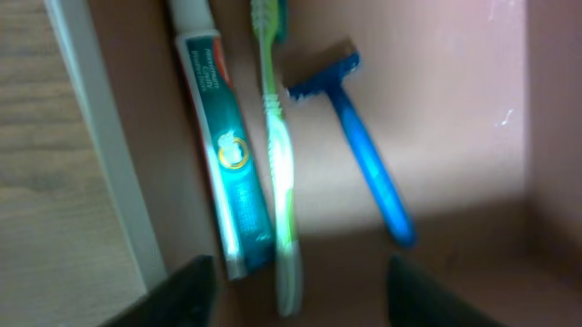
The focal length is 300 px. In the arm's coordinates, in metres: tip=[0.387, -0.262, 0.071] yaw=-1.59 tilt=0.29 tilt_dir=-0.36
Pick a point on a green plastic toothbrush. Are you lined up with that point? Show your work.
Green plastic toothbrush: at (285, 213)
Going straight down, the gripper lands at: (278, 203)
Gap right in the image ~ 0.004 m
Gap up in the image ~ -0.007 m
Image right, in the arm's axes = (cos(yaw), sin(yaw)) = (cos(-1.59), sin(-1.59)) = (-0.019, -1.000)
Image up, in the arm's axes = (-sin(yaw), cos(yaw)) = (1.000, -0.019)
Move = gap right * image right + gap up * image up = 0.004 * (-0.019, -1.000) + (-0.007) * (1.000, -0.019) = (-0.007, -0.004) m
Goal = tip + move = (0.387, -0.262) + (-0.007, -0.004) = (0.380, -0.266) m
Distance to move = sqrt((-0.007)**2 + (-0.004)**2) = 0.008 m
Lined up (within 0.02 m)? 0.008 < 0.02, so yes
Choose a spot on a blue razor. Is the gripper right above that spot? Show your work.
Blue razor: at (324, 82)
Going straight down, the gripper lands at: (278, 203)
Gap right in the image ~ 0.025 m
Gap up in the image ~ 0.065 m
Image right, in the arm's axes = (cos(yaw), sin(yaw)) = (cos(-1.59), sin(-1.59)) = (-0.019, -1.000)
Image up, in the arm's axes = (-sin(yaw), cos(yaw)) = (1.000, -0.019)
Move = gap right * image right + gap up * image up = 0.025 * (-0.019, -1.000) + 0.065 * (1.000, -0.019) = (0.065, -0.026) m
Goal = tip + move = (0.387, -0.262) + (0.065, -0.026) = (0.452, -0.288) m
Distance to move = sqrt(0.065**2 + (-0.026)**2) = 0.070 m
Lined up (within 0.02 m)? 0.070 >= 0.02, so no
